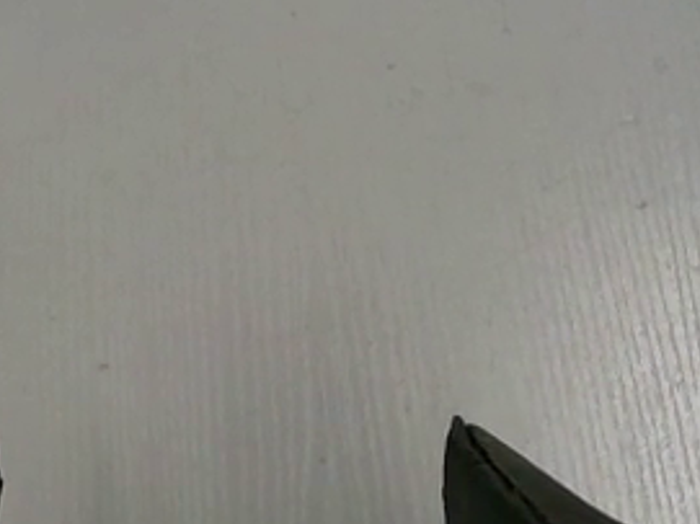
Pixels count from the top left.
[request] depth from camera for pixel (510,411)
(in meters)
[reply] approximately 0.272m
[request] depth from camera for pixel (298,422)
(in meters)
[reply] approximately 0.281m
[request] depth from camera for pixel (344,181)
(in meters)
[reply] approximately 0.299m
